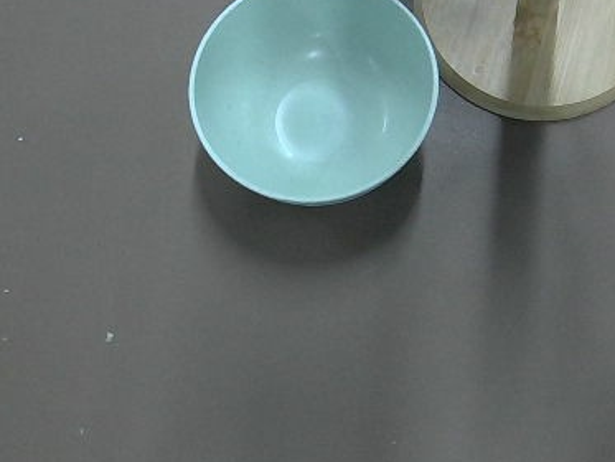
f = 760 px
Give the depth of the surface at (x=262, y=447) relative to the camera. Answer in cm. 41.7cm
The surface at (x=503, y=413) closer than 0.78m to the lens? yes
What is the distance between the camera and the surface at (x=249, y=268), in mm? 440mm
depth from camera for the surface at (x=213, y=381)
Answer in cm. 42.7cm
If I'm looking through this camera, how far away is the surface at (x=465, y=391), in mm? 414mm
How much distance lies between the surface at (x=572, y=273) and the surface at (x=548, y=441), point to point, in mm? 92mm
